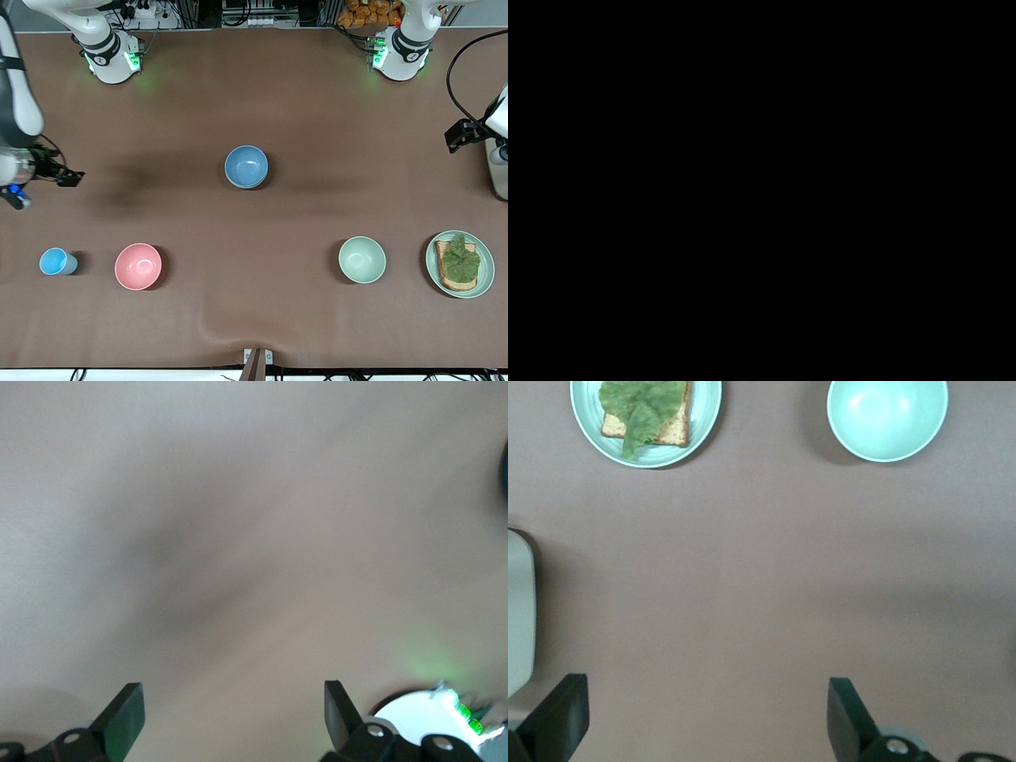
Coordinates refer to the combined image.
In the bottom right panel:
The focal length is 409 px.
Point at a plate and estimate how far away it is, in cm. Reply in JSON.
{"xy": [706, 385], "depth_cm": 52.6}
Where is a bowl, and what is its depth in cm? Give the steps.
Position in the image: (887, 400)
Edges: (827, 401), (947, 401)
Size in the image = 947 − 827 = 120 px
True size ≈ 13.8 cm
Depth = focal length × true size ÷ size in the image = 409 × 13.8 ÷ 120 = 47.0 cm
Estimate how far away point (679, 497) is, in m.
0.565
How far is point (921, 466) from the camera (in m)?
0.527
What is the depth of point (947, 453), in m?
0.521
